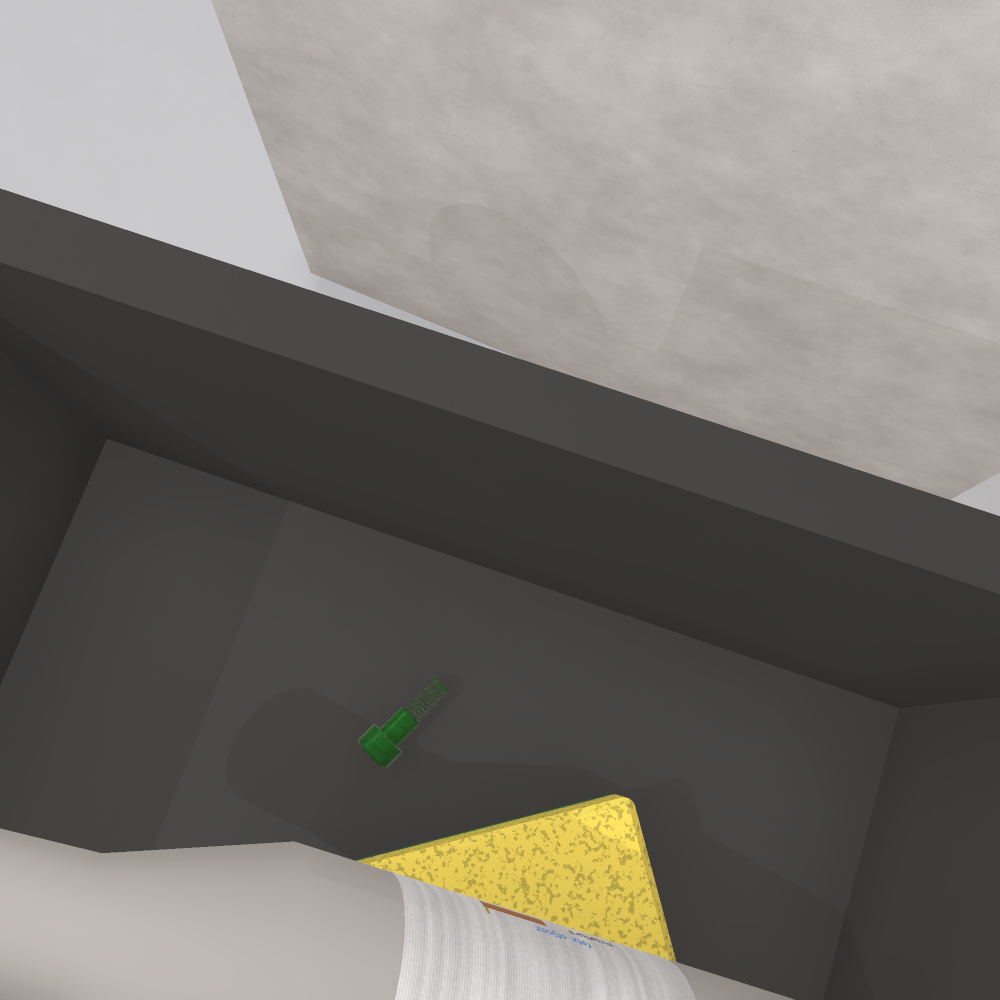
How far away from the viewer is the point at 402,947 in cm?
23.8

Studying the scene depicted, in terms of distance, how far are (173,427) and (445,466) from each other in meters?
0.104

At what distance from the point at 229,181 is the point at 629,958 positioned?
1.094 meters

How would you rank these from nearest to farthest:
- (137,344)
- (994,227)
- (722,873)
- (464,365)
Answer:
(464,365) < (137,344) < (722,873) < (994,227)

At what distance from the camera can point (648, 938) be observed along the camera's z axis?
12.50 inches

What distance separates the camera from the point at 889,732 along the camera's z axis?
363mm

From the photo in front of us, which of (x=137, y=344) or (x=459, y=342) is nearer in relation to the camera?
(x=459, y=342)

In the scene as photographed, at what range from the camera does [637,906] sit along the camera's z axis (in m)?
0.319

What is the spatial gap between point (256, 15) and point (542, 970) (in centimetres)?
68.2

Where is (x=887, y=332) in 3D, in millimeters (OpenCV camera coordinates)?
(273, -118, 809)

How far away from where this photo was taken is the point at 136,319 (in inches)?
8.76

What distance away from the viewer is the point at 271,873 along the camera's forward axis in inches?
9.45

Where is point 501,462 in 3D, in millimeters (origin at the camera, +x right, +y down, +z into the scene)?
(0, -8, 234)

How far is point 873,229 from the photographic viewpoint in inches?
27.41

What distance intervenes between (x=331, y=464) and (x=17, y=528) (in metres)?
0.110

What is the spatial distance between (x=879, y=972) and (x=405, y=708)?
15.3 centimetres

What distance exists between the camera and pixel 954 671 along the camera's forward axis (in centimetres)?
28.2

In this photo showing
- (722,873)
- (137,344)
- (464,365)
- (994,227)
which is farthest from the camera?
(994,227)

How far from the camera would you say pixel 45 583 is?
0.370 m

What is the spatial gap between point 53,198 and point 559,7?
2.553 ft

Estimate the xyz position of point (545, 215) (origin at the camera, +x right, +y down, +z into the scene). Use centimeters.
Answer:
(3.4, -21.2, 85.6)

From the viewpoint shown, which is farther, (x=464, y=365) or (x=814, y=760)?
(x=814, y=760)

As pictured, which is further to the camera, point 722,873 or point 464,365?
point 722,873
